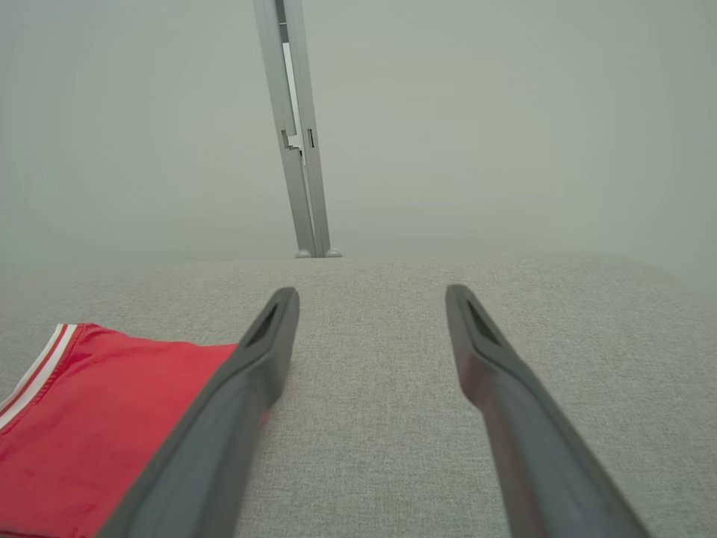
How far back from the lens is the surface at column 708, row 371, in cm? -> It's 29.0 centimeters away.
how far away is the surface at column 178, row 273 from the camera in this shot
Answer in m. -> 0.511 meters, roughly.
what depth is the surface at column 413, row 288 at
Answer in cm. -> The depth is 43.0 centimeters.
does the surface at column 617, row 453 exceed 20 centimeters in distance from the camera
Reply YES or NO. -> YES
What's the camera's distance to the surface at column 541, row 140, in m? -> Its depth is about 0.681 meters.
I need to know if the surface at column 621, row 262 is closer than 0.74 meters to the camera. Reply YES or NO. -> YES
